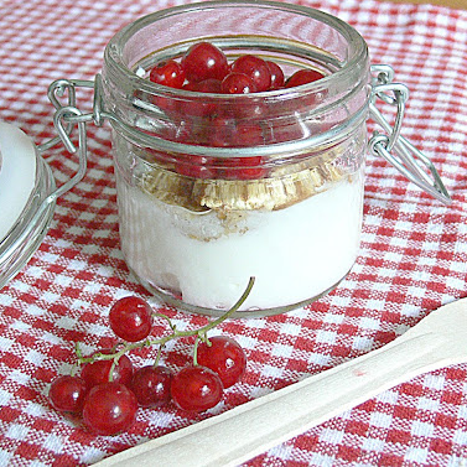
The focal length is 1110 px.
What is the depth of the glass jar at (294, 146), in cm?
27.6
